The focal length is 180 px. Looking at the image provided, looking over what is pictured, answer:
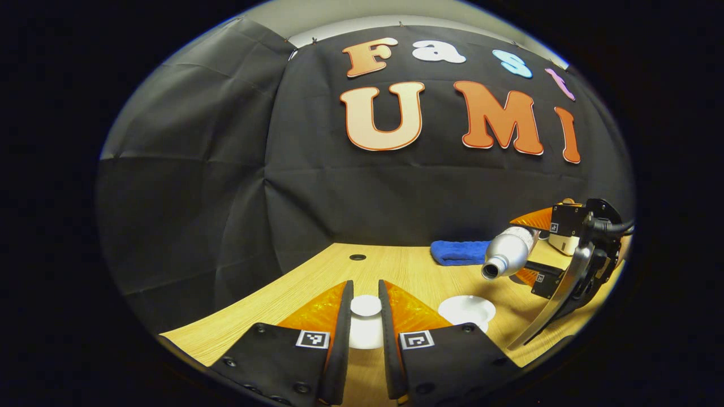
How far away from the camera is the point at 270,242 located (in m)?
0.668

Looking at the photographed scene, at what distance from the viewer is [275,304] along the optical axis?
261 millimetres

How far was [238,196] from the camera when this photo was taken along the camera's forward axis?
0.519 metres

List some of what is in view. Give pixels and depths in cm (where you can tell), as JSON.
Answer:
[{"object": "wooden table", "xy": [396, 268], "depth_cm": 48.1}, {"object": "open white teacup", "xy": [468, 311]}, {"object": "white teacup lid", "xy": [365, 305]}, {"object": "blue folded cloth", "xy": [458, 252], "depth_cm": 48.1}, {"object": "water bottle", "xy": [505, 259]}]

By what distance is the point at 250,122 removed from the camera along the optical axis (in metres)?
0.533

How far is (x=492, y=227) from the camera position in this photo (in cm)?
55.9

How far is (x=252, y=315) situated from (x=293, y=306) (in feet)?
0.272

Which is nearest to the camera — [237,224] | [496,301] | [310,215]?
[496,301]

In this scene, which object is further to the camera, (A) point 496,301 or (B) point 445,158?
(B) point 445,158

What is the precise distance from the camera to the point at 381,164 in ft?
2.045

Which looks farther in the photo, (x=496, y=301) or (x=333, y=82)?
(x=333, y=82)

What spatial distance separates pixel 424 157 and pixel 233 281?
32.32 inches

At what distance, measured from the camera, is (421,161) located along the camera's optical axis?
58.7 centimetres

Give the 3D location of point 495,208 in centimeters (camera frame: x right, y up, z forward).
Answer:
(49.3, -0.9, 54.3)

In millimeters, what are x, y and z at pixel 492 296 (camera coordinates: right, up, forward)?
(270, -213, 258)

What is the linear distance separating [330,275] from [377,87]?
0.771 m

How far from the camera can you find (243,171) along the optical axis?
53.9 centimetres

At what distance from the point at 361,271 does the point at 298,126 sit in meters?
0.667
